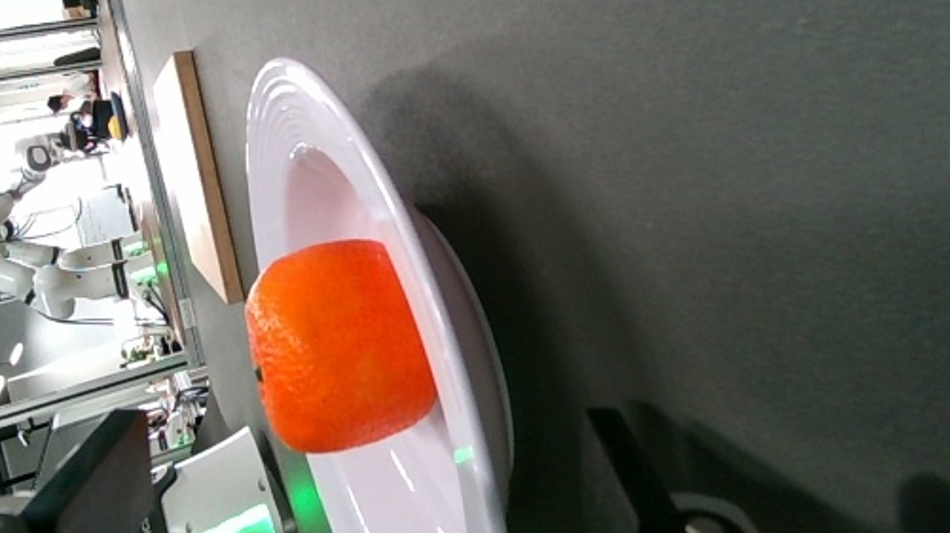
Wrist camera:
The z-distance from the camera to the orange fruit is 8.7in.
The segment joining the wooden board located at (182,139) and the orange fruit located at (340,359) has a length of 22.8in.
